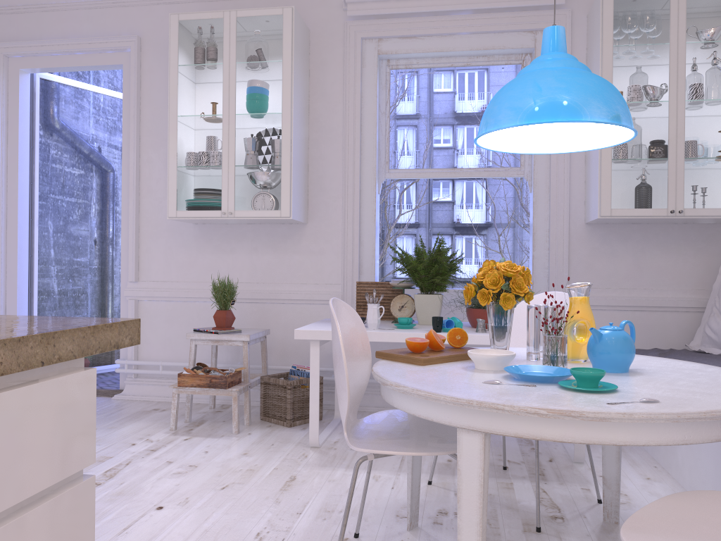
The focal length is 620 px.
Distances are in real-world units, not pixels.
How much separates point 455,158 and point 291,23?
4.46 ft

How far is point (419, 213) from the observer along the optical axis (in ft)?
24.4

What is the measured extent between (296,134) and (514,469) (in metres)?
2.33

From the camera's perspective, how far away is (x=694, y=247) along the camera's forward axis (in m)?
3.83

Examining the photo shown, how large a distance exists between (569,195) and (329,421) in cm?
206

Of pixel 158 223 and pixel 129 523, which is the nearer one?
pixel 129 523

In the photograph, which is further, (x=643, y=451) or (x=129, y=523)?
(x=643, y=451)

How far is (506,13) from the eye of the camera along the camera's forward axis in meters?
4.00

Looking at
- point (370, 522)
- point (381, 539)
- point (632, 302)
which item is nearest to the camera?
point (381, 539)

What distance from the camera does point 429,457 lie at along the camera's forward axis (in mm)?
3102

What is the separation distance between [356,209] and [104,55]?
2.19 metres

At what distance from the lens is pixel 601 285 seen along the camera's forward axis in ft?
12.9

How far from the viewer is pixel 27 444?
2.65ft

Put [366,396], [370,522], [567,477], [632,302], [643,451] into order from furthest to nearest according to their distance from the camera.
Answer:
1. [366,396]
2. [632,302]
3. [643,451]
4. [567,477]
5. [370,522]

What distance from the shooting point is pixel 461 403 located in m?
1.47

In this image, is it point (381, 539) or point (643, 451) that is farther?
point (643, 451)

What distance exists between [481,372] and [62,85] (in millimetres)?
4556

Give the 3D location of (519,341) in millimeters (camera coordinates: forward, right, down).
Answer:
(2831, 723, 321)

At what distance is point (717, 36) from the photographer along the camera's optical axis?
3.44 meters

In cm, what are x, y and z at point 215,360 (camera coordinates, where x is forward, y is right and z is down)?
(409, -95, 59)

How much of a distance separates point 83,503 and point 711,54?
148 inches

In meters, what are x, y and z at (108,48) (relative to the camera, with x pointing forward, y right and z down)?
(4.45, -1.80, -1.58)

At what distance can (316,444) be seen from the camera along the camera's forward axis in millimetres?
3226
